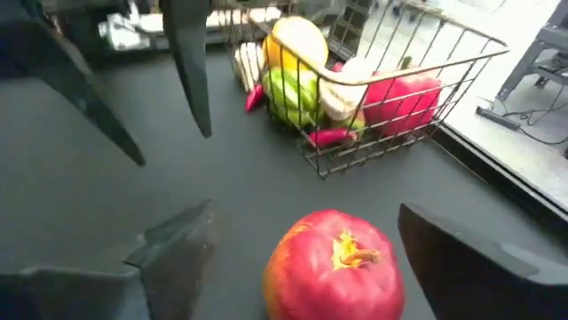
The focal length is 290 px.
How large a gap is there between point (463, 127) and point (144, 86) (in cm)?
225.0

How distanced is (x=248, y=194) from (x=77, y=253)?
0.472ft

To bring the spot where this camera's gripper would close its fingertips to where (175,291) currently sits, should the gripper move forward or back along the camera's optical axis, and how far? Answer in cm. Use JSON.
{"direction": "back", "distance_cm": 3.6}

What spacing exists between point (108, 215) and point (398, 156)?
0.306m

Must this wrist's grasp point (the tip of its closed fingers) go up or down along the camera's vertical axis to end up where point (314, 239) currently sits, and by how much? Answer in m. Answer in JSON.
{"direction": "down", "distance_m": 0.024}

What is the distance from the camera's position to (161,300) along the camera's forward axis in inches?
2.63

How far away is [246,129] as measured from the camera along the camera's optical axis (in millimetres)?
350

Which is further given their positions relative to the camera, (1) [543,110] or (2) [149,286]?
(1) [543,110]

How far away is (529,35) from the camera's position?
3019 mm

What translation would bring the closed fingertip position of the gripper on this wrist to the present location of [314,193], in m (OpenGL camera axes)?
(0.018, -0.013, -0.179)

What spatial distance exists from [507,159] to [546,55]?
45.86 inches

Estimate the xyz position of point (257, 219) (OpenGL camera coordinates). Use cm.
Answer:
(-2.5, -5.2, -26.0)

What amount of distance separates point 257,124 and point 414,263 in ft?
0.941

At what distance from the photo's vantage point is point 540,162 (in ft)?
6.070

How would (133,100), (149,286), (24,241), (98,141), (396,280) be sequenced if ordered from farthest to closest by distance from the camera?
(133,100) → (98,141) → (24,241) → (396,280) → (149,286)

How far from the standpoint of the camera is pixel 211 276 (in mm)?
219

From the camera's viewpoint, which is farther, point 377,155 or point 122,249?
point 377,155

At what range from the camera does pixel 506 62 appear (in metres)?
2.992

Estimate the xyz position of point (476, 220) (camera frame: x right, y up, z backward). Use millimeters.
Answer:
(187, -58, -281)

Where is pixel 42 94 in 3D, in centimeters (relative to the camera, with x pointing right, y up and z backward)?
(-31.0, 8.5, -36.4)

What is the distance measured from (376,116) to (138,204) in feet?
0.863

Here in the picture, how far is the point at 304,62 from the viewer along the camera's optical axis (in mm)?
213

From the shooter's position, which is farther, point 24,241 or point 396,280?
point 24,241

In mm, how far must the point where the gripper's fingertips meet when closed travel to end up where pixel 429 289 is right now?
45

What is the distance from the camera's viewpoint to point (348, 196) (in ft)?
0.949

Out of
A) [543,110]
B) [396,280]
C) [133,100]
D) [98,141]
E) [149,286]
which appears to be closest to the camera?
[149,286]

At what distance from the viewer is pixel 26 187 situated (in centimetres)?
26.0
